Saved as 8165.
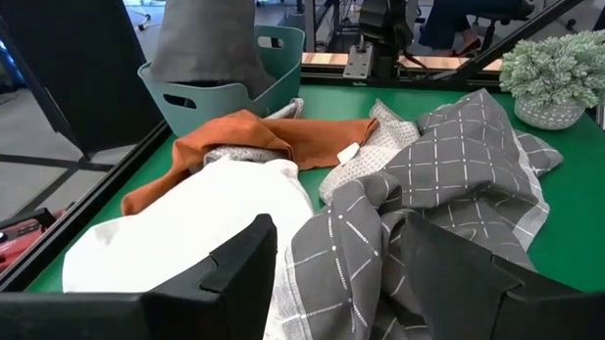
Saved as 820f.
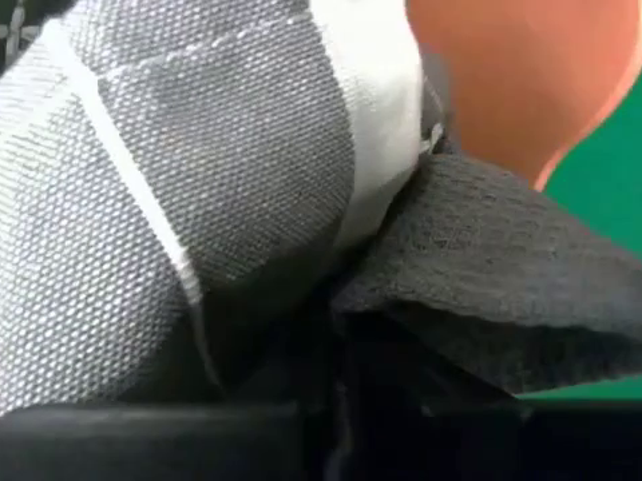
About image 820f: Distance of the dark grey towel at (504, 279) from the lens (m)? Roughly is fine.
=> 0.09 meters
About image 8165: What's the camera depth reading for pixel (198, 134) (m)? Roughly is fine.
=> 0.39 meters
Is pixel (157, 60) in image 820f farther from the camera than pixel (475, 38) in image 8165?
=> no
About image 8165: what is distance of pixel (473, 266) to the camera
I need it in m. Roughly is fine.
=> 0.07 meters
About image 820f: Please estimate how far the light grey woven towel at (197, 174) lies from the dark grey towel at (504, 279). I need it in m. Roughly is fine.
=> 0.06 meters
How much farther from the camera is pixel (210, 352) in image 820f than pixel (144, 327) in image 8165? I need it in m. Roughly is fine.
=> 0.04 meters
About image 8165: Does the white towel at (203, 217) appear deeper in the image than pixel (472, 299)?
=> yes
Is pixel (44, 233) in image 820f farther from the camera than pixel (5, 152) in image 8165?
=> no
